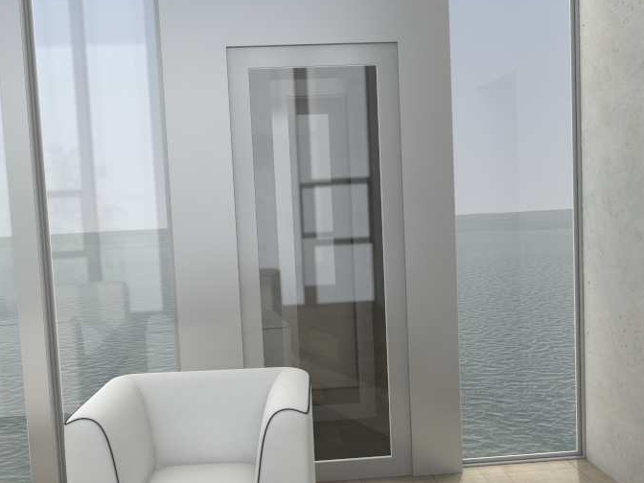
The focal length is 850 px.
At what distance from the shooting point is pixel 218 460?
330 centimetres

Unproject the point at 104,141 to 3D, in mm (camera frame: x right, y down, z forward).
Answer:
(-1027, -472, 4044)

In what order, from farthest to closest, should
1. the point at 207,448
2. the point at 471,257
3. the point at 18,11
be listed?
the point at 471,257
the point at 18,11
the point at 207,448

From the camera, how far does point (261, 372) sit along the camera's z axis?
3383 mm

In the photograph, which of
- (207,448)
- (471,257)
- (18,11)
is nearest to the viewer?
(207,448)

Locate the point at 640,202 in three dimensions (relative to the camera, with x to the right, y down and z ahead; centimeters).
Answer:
(135, -16, 362)

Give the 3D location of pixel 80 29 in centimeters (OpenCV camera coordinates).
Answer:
(-113, -99, 401)

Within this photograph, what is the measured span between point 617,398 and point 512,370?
56 cm

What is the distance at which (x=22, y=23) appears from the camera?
390cm

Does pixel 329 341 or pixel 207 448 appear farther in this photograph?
pixel 329 341

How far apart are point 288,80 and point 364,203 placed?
68 centimetres

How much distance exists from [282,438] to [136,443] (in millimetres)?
613

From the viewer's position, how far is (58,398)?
4.07 m

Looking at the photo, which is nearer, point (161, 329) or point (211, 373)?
point (211, 373)

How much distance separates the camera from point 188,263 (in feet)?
13.1

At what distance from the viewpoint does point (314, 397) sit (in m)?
4.11

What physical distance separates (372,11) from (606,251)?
5.13 feet

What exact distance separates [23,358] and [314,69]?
1.92 metres

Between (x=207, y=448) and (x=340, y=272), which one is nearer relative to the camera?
(x=207, y=448)

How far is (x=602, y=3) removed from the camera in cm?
393

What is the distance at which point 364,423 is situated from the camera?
4142 mm

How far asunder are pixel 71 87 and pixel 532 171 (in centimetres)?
226

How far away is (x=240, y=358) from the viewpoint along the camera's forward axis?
4036mm
